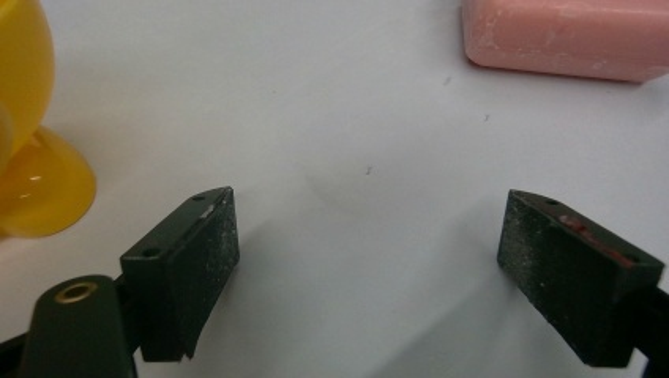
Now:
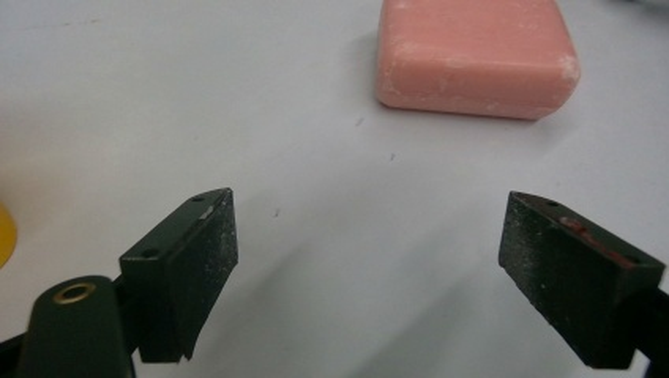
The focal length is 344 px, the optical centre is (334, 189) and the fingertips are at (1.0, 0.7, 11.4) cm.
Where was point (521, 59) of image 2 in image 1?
[646, 7]
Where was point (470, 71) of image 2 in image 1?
[586, 21]
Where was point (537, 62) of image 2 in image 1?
[664, 10]
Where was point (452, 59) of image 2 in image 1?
[567, 7]
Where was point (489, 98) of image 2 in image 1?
[599, 55]
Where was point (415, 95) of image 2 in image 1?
[515, 50]
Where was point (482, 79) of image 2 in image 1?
[596, 31]
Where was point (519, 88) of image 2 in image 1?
[638, 43]
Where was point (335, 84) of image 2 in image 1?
[418, 42]
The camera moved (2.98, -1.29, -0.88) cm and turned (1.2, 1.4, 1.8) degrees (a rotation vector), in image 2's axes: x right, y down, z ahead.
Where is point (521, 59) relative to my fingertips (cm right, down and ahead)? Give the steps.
In image 1: (646, 7)
Lens distortion: small
With the camera's turn undone = (646, 7) rotated by (-1.2, -1.4, -1.8) degrees = (622, 11)
Disparity in x = 622 - 521 = 101 px
Pixels from centre = 622 - 334 = 288 px
Depth = (focal length * move right - pixels from centre * move ahead) / disparity = (344 * 2.98 - 288 * (-0.88)) / 101 = (1025.12 - (-253.44)) / 101 = 1278.56 / 101 = 12.7 cm
Right of the camera = (x - centre x) * depth / focal length = (521 - 334) * 12.7 / 344 = 6.9 cm
Down from the camera = (y - centre y) * depth / focal length = (59 - 189) * 12.7 / 344 = -4.8 cm
From the fingertips = (right, down, depth) - fingertips = (6.9, -4.8, 12.7) - (1.0, 0.7, 11.4) = (5.9, -5.5, 1.3) cm
Would closing now pinch that exact spot? no
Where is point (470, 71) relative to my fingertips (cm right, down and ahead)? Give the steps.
In image 1: (586, 21)
Lens distortion: small
With the camera's turn undone = (586, 21) rotated by (-1.2, -1.4, -1.8) degrees = (566, 25)
Disparity in x = 566 - 470 = 96 px
Pixels from centre = 566 - 334 = 232 px
Depth = (focal length * move right - pixels from centre * move ahead) / disparity = (344 * 2.98 - 232 * (-0.88)) / 96 = (1025.12 - (-204.16)) / 96 = 1229.28 / 96 = 12.8 cm
Right of the camera = (x - centre x) * depth / focal length = (470 - 334) * 12.8 / 344 = 5.1 cm
Down from the camera = (y - centre y) * depth / focal length = (71 - 189) * 12.8 / 344 = -4.4 cm
From the fingertips = (right, down, depth) - fingertips = (5.1, -4.4, 12.8) - (1.0, 0.7, 11.4) = (4.1, -5.1, 1.4) cm
Would closing now pinch that exact spot? no
